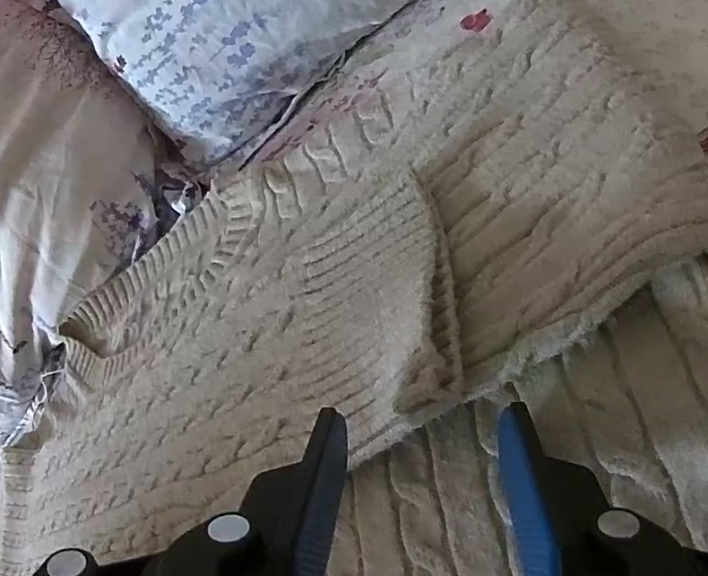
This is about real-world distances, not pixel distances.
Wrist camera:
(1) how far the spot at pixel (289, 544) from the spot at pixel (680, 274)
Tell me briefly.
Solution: Looks like 98 mm.
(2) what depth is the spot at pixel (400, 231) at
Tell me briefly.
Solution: The depth is 175 mm.
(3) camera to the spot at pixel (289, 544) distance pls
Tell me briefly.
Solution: Looks like 79 mm.
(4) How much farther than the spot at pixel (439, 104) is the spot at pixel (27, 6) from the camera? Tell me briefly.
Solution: By about 99 mm.
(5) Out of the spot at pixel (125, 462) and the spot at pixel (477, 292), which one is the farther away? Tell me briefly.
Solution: The spot at pixel (125, 462) sits farther back.
